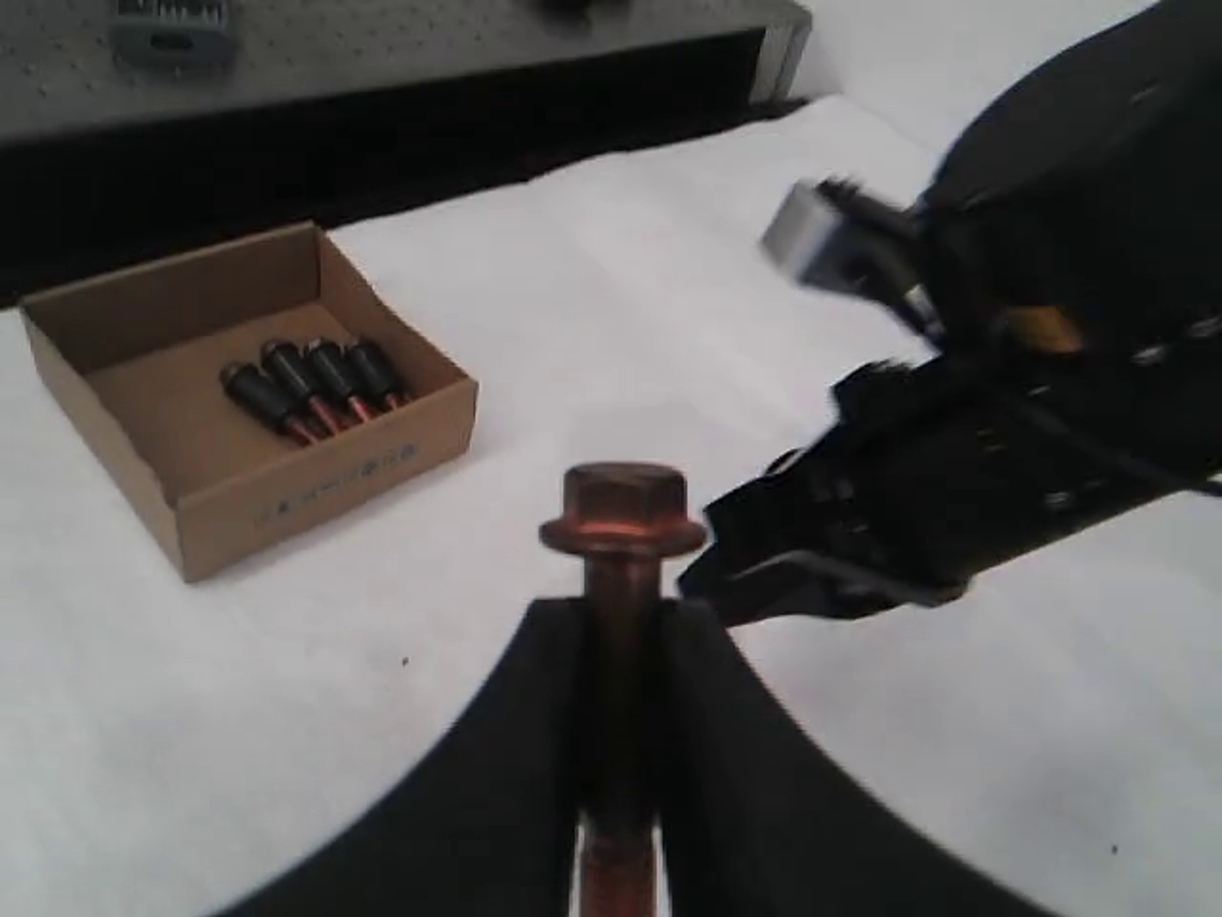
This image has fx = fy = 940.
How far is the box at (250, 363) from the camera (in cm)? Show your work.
Physical size ≈ 15.3 cm
Opposite edges: (198, 251), (323, 519)
Size in the image = √((323 − 198)² + (519 − 251)²) = 296 px
Distance from the camera = focal length × physical size ÷ size in the image = 940 × 15.3 ÷ 296 = 48.6 cm
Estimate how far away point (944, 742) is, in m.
0.432
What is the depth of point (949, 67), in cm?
74.3
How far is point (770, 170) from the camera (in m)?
0.737
